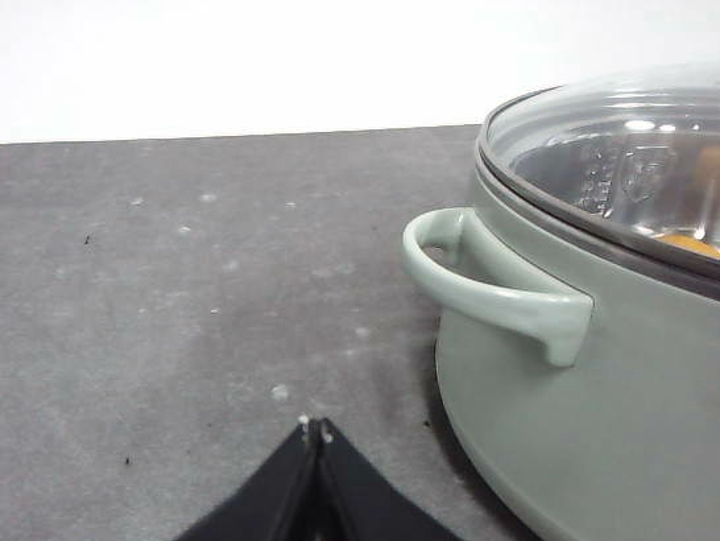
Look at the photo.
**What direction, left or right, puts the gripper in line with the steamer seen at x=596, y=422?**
right

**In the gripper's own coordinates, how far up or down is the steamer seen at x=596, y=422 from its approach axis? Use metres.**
0.022 meters down

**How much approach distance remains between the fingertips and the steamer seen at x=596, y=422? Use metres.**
about 0.045 meters

